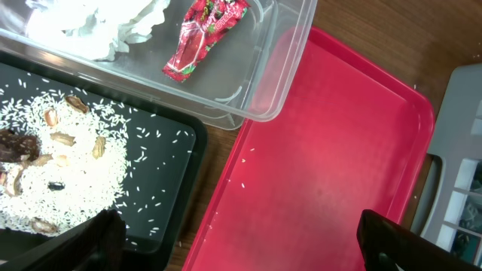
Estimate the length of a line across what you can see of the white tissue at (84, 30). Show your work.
True size ≈ 12.8 cm
Edges: (27, 30), (151, 30)
Apparent size = 151 − 27 = 124 px
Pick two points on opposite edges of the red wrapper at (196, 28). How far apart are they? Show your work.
True size ≈ 4.4 cm
Edges: (184, 18), (214, 44)
Apparent size = √((214 − 184)² + (44 − 18)²) = 40 px
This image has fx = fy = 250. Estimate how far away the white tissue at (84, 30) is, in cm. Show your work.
Distance = focal length × true size / apparent size = 250 × 12.8 / 124 = 25.8 cm
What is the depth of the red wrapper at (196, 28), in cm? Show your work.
Distance = focal length × true size / apparent size = 250 × 4.4 / 40 = 27.5 cm
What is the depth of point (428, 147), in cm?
41.1
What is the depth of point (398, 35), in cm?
38.9
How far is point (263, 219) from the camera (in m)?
0.33
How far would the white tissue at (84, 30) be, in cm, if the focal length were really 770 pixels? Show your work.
Distance = focal length × true size / apparent size = 770 × 12.8 / 124 = 79.5 cm
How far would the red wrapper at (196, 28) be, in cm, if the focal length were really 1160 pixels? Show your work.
Distance = focal length × true size / apparent size = 1160 × 4.4 / 40 = 127.6 cm
